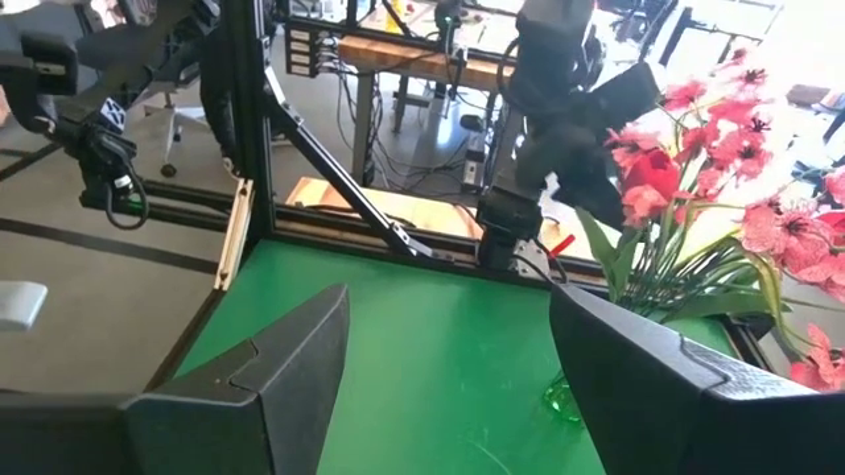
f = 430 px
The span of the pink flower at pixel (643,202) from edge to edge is 1.1 inches.
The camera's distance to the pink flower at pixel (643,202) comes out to 11.6 inches.
